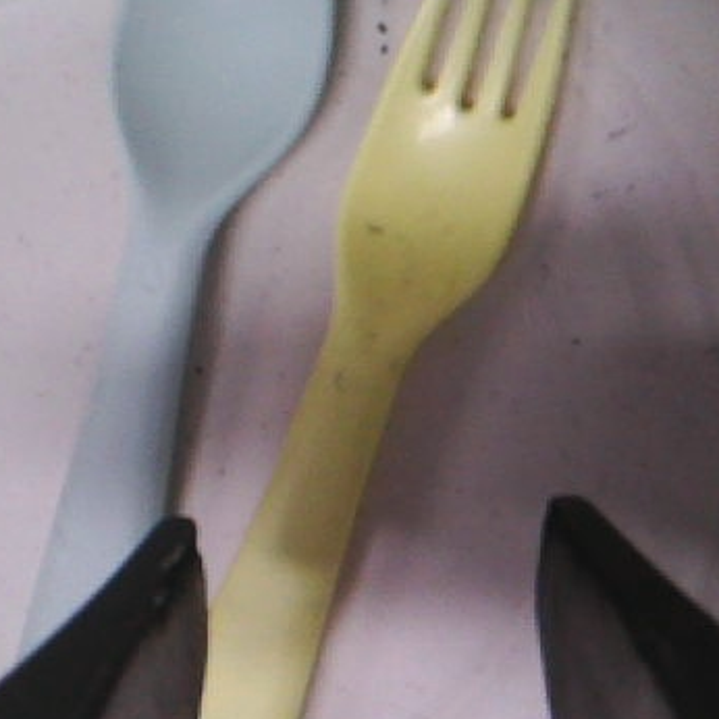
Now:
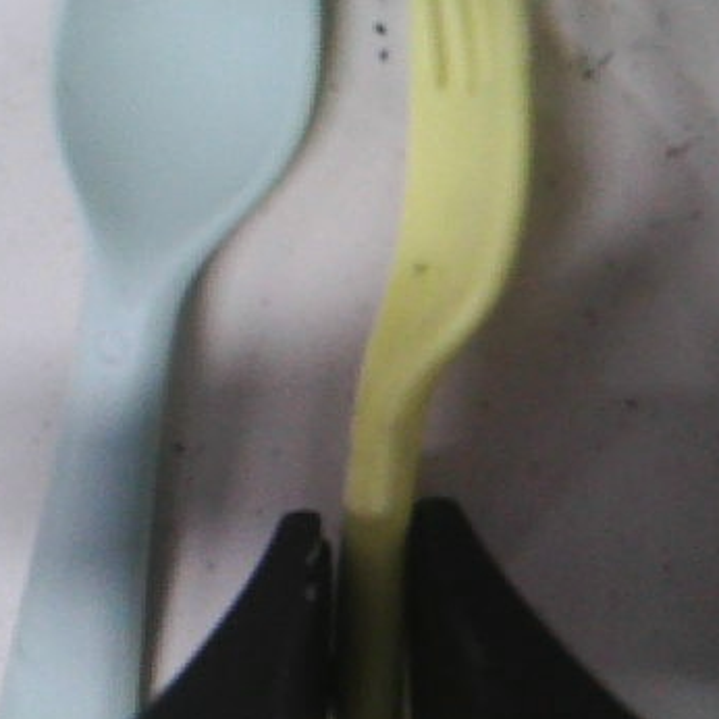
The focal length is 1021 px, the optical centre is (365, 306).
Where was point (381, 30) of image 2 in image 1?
[382, 29]
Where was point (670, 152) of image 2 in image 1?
[610, 135]
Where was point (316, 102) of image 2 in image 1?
[328, 86]
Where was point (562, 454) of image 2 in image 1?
[517, 382]
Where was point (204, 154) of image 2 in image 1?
[234, 123]
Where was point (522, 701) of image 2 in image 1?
on the gripper
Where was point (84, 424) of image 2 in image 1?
[122, 345]
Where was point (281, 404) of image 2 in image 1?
[287, 336]
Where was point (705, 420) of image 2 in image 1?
[634, 356]
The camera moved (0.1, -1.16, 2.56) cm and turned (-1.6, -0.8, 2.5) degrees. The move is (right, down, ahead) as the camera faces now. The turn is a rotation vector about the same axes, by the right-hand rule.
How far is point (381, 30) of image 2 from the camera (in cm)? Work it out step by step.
In image 1: (382, 29)
Lens distortion: small
Without the rotation = (382, 29) rotated by (1.6, 0.8, -2.5) degrees = (384, -3)
Disparity in y = -3 - 30 = -33 px
Pixels from centre = -3 - 306 = -309 px
Depth = (focal length * move down - pixels from centre * move ahead) / disparity = (1021 * (-1.16) - (-309) * 2.56) / (-33) = (-1184.36 - (-791.04)) / (-33) = -393.32 / (-33) = 11.9 cm
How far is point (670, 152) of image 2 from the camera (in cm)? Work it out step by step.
In image 1: (610, 135)
Lens distortion: small
Without the rotation = (610, 135) rotated by (1.6, 0.8, -2.5) degrees = (618, 94)
Disparity in y = 94 - 152 = -58 px
Pixels from centre = 94 - 306 = -212 px
Depth = (focal length * move down - pixels from centre * move ahead) / disparity = (1021 * (-1.16) - (-212) * 2.56) / (-58) = (-1184.36 - (-542.72)) / (-58) = -641.64 / (-58) = 11.1 cm
